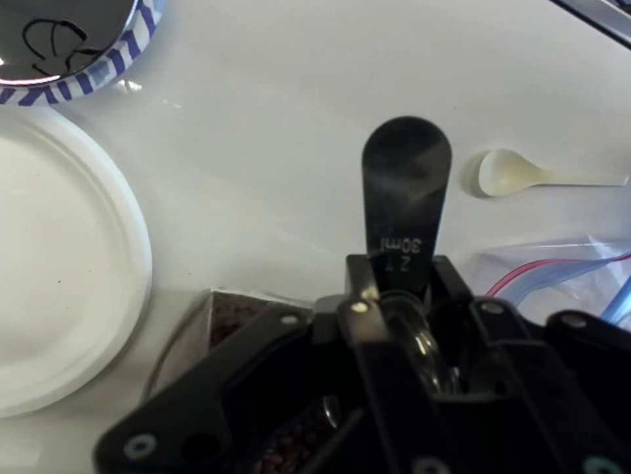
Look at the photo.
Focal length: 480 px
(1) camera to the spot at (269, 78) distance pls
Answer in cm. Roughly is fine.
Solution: About 31 cm
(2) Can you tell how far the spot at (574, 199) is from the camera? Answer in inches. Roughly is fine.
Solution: About 16 in
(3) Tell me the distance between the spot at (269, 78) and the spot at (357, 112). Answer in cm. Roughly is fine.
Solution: About 6 cm
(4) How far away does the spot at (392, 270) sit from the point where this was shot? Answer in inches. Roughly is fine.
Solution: About 6 in
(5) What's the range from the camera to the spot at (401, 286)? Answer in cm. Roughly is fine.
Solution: About 16 cm
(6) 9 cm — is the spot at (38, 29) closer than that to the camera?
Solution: Nope
